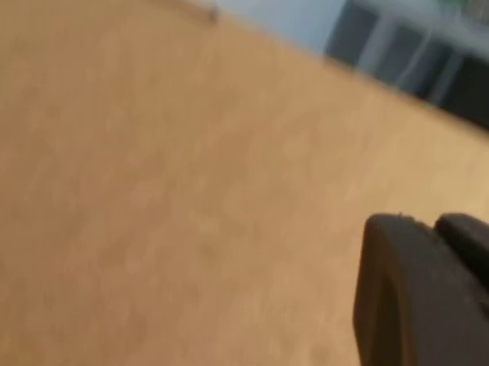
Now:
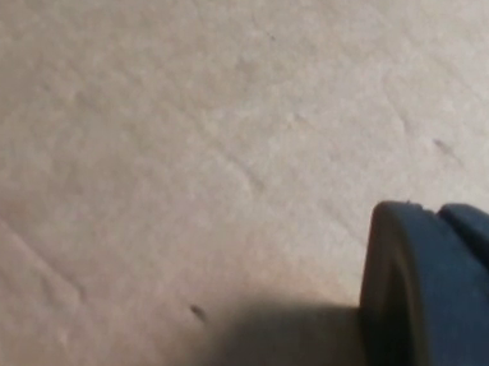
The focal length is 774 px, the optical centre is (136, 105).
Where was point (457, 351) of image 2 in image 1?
on the gripper
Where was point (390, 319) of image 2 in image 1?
on the gripper
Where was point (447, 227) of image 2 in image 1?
on the gripper
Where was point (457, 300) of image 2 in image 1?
on the gripper
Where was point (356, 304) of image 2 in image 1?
on the gripper
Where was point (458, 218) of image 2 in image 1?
on the gripper
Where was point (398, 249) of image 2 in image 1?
on the gripper
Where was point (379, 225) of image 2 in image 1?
on the gripper
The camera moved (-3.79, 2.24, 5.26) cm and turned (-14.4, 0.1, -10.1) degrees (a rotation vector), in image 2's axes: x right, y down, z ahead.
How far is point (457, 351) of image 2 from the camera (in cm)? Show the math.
Match in image 1: it moves with the camera, so can't triangulate
Estimated depth ≈ 7.5 cm
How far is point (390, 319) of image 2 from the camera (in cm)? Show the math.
Match in image 1: it moves with the camera, so can't triangulate
Estimated depth ≈ 10.3 cm
